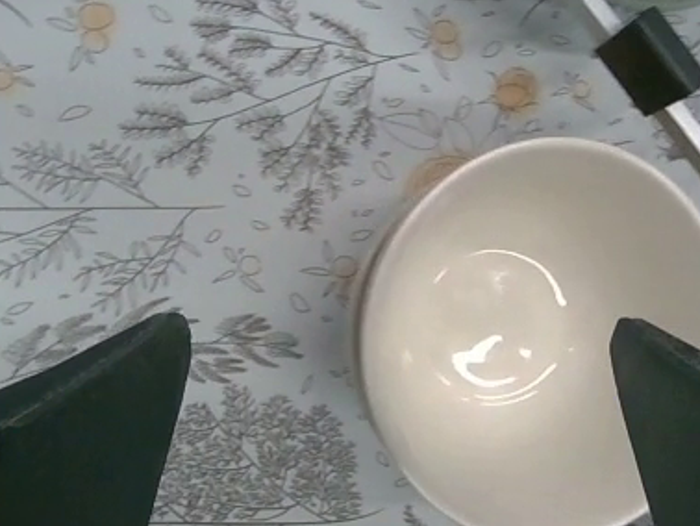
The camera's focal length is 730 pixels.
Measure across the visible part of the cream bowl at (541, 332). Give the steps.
Physical size ≈ 11.5 cm
Edges: (438, 509), (641, 162)
Apparent size = √((641 - 438)² + (509 - 162)²) = 402 px
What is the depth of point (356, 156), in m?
0.29
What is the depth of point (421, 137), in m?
0.30
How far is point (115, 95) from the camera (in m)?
0.28
